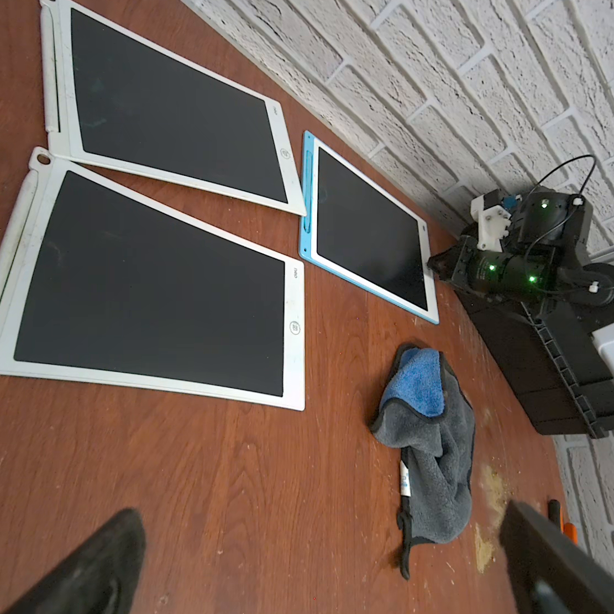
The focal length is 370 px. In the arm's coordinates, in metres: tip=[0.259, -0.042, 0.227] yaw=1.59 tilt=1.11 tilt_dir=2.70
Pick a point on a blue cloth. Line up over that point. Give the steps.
Blue cloth: pixel (414, 385)
Spot straight below the gripper: (103, 511)
Error right in the picture ≈ 0.299 m
Error up in the picture ≈ 0.121 m
Picture right, in the arm's axes = (cos(yaw), sin(yaw)) = (cos(1.59), sin(1.59)) = (-0.019, 1.000)
Picture up, in the arm's axes = (-sin(yaw), cos(yaw)) = (-1.000, -0.019)
Move = error right * picture right + error up * picture up = 0.299 * (-0.019, 1.000) + 0.121 * (-1.000, -0.019) = (-0.127, 0.297) m
Target = tip + move = (0.259, -0.042) + (-0.127, 0.297) = (0.132, 0.255) m
Length of the move = sqrt((-0.127)^2 + 0.297^2) = 0.323 m
Lined up to begin with (within 0.02 m)? 0.323 >= 0.02, so no
